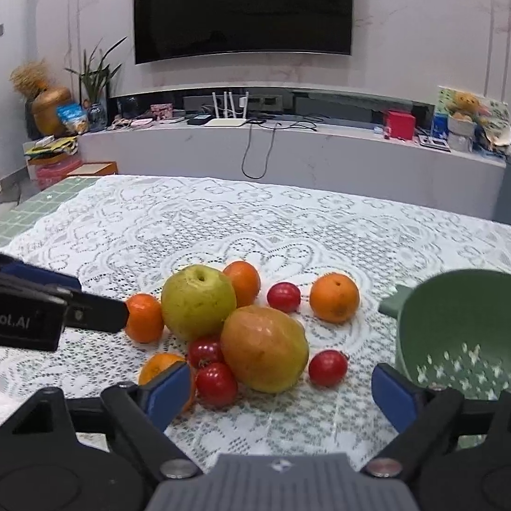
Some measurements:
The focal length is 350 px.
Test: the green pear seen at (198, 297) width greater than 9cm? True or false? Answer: False
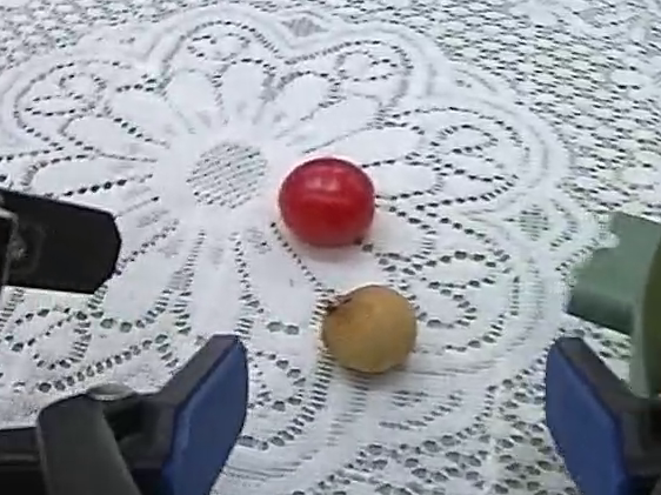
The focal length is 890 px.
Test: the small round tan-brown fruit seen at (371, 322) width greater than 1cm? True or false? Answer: True
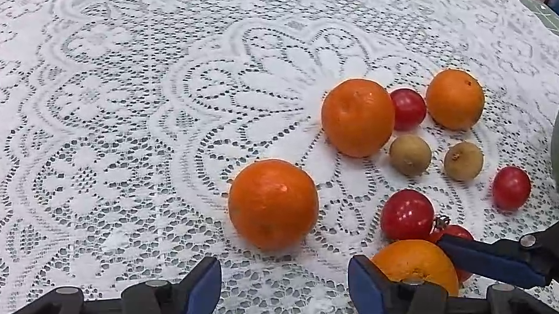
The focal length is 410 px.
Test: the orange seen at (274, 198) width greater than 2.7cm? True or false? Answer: True
